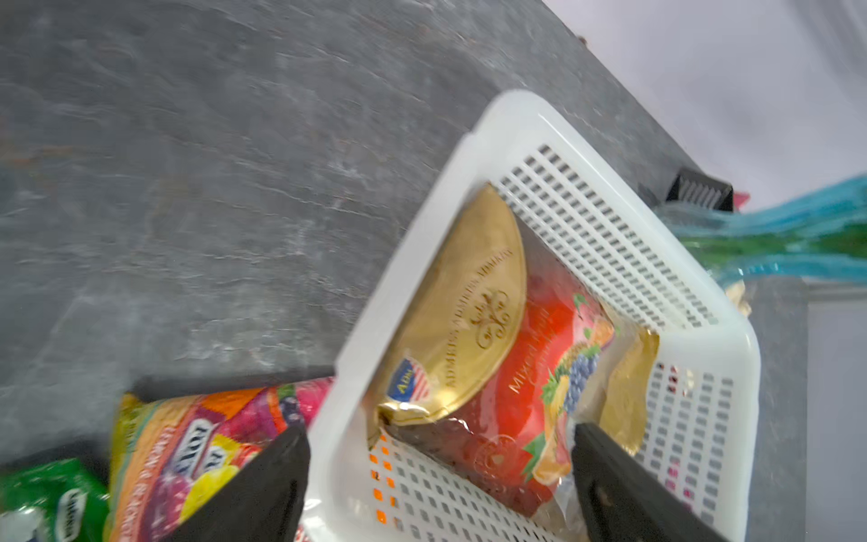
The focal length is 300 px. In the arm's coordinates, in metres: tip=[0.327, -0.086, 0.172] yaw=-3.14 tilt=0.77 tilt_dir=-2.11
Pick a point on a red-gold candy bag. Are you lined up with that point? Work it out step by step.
Red-gold candy bag: pixel (493, 366)
Where the gripper would land if it went straight down: (345, 369)
Error right in the image ≈ 0.088 m
Error up in the image ≈ 0.005 m
Image right, in the arm's axes = (cos(yaw), sin(yaw)) = (cos(-3.14), sin(-3.14)) = (-1.000, -0.002)
Image up, in the arm's axes = (-sin(yaw), cos(yaw)) = (0.002, -1.000)
Move = error right * image right + error up * image up = 0.088 * (-1.000, -0.002) + 0.005 * (0.002, -1.000) = (-0.088, -0.005) m
Goal = tip + move = (0.327, -0.086) + (-0.088, -0.005) = (0.239, -0.091) m
Distance to move = sqrt((-0.088)^2 + (-0.005)^2) = 0.088 m
Lined up (within 0.02 m)? 0.088 >= 0.02, so no
